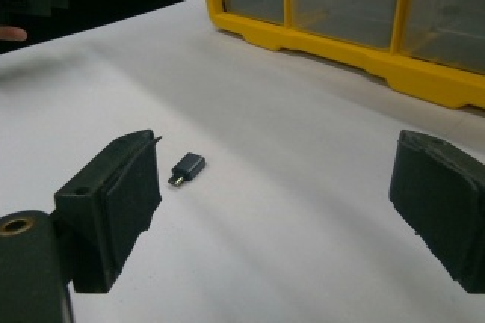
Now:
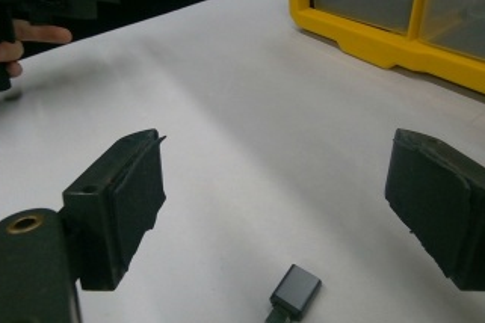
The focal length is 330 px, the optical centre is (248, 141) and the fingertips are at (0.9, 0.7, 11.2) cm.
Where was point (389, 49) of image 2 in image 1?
[274, 35]
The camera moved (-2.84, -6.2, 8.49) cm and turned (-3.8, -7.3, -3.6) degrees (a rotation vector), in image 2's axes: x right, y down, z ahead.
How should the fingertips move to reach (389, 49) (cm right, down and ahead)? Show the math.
In image 1: (274, 35)
Lens distortion: small
Without the rotation = (274, 35) rotated by (3.8, 7.3, 3.6) degrees = (326, 11)
Parallax in x = 326 - 389 = -63 px
Pixels from centre = 326 - 248 = 78 px
Depth = (focal length × move right - pixels from centre × move ahead) / parallax = (330 × (-2.84) - 78 × 8.49) / (-63) = (-937.2 - 662.22) / (-63) = -1599.42 / (-63) = 25.4 cm
Right of the camera = (x - centre x) × depth / focal length = (389 - 248) × 25.4 / 330 = 10.9 cm
Down from the camera = (y - centre y) × depth / focal length = (49 - 141) × 25.4 / 330 = -7.1 cm
Offset = (right, down, depth) - fingertips = (10.9, -7.1, 25.4) - (0.9, 0.7, 11.2) = (10.0, -7.8, 14.2) cm
Would the fingertips close on that exact spot? no
